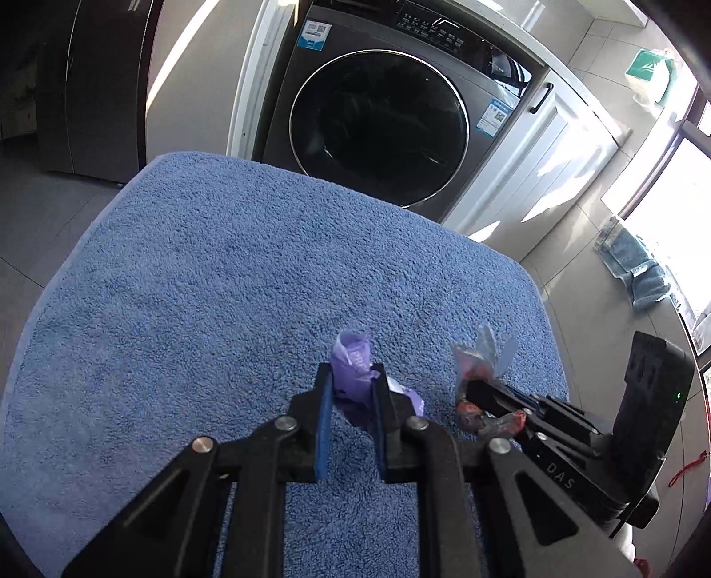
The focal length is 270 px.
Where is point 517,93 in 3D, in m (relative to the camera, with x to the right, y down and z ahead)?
(0.442, -0.549, 0.466)

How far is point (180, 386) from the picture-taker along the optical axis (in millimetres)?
139

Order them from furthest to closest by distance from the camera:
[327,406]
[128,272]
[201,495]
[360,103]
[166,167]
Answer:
[360,103] > [166,167] > [128,272] > [327,406] > [201,495]

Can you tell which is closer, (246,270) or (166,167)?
(246,270)

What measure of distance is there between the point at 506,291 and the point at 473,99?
21.32 inches

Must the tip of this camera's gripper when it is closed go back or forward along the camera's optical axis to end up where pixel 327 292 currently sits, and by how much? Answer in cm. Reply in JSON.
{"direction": "forward", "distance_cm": 9.1}

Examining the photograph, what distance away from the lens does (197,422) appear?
0.131 metres

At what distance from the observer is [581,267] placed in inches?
25.71

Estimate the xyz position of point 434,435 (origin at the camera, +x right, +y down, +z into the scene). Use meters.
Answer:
(0.024, 0.040, 0.070)

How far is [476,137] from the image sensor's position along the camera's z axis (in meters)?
0.595

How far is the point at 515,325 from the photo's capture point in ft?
0.965

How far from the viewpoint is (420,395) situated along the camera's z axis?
0.196m

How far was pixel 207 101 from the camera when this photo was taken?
0.495 metres

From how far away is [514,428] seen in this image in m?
0.126

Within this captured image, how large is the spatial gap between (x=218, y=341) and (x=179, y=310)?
38 millimetres

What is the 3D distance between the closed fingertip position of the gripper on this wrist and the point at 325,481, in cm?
7.9

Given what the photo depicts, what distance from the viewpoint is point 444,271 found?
294 mm

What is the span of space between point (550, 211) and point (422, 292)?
86.9 cm

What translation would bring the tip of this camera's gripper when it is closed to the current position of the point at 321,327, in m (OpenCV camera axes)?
(-0.022, -0.014, 0.069)

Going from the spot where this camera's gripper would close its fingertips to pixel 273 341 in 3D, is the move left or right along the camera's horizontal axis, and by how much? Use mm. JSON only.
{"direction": "left", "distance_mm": 53}

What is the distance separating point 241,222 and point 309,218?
0.069 meters

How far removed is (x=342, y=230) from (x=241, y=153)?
26.11 inches

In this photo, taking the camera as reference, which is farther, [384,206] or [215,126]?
[215,126]

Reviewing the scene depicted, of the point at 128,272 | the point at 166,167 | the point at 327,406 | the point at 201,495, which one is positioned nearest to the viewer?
the point at 201,495

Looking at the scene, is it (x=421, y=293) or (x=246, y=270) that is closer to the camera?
(x=246, y=270)

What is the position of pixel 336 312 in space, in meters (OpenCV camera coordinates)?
(-0.012, 0.010, 0.211)

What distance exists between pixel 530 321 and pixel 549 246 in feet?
2.448
